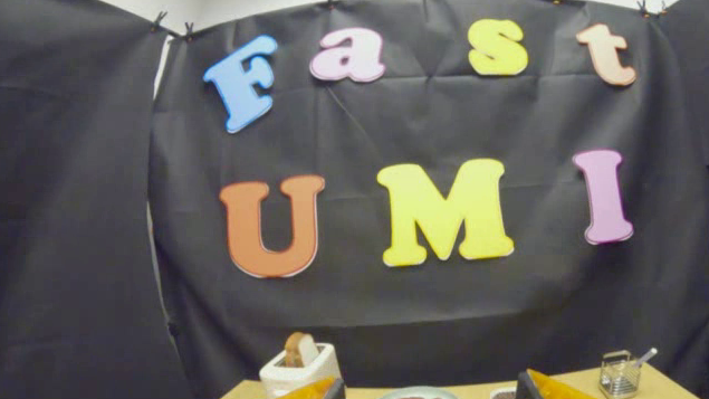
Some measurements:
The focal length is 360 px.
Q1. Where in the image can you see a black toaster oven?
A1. This photo doesn't show any black toaster oven.

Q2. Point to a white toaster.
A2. (291,378)

